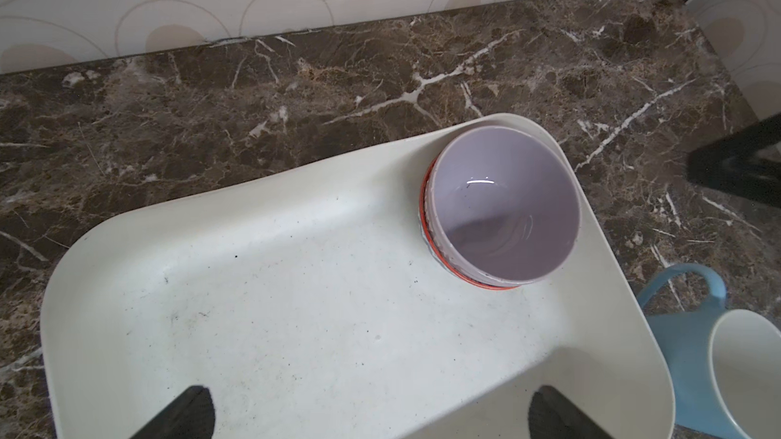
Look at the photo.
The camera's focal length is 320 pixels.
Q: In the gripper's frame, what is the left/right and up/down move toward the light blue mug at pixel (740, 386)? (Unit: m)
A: Go 0.283 metres to the right and 0.126 metres down.
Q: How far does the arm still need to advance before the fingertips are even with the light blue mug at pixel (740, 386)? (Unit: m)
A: Around 0.101 metres forward.
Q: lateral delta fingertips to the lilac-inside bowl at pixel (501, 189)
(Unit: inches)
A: Around 4.6 inches to the right.
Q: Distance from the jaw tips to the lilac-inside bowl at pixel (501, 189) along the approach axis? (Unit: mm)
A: Around 198 millimetres to go.
